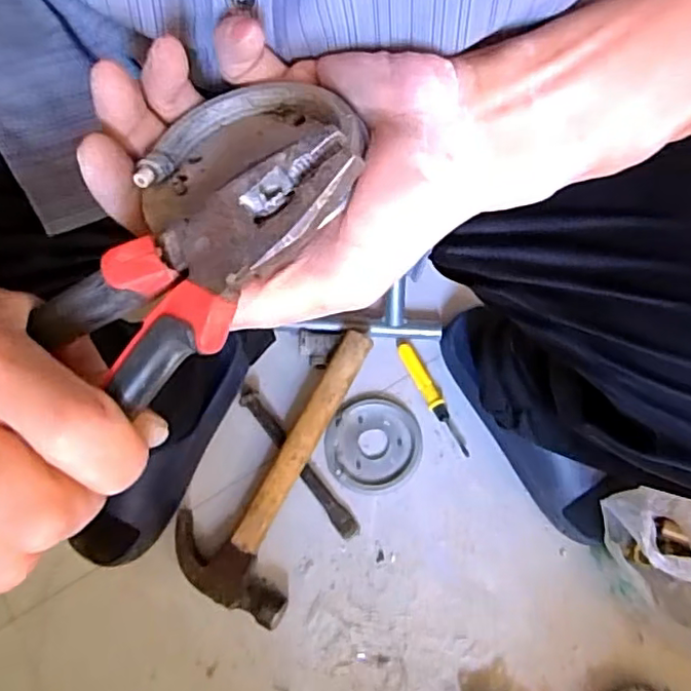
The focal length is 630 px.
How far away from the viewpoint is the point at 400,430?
2.220ft

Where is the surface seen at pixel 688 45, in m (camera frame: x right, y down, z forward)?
(0.125, -0.109, 0.219)

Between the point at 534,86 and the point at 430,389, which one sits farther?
the point at 430,389

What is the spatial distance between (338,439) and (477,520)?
171 millimetres

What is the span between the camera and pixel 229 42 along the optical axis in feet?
0.770

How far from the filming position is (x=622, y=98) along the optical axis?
0.225 meters

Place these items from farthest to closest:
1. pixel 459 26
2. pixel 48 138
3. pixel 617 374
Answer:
pixel 48 138 → pixel 617 374 → pixel 459 26

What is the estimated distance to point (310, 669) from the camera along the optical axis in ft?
2.002

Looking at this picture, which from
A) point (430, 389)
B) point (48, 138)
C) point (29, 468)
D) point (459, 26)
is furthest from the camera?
point (430, 389)

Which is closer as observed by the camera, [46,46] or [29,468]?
[29,468]

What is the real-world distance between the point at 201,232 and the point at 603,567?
0.572 metres

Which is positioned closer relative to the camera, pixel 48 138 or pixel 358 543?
pixel 48 138

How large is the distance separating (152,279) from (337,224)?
62 mm

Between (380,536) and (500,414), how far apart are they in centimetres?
19.0

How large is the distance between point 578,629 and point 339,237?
0.552 meters

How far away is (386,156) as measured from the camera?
0.686ft

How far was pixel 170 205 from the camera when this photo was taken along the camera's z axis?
236mm

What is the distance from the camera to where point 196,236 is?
20.4 cm

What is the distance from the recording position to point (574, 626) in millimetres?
603

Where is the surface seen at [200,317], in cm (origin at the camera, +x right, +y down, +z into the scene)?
(-4.4, -0.9, 19.8)

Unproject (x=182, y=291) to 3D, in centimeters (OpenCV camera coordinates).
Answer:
(-5.1, -1.7, 20.2)

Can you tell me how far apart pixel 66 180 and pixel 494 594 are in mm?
527

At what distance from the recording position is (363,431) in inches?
27.27
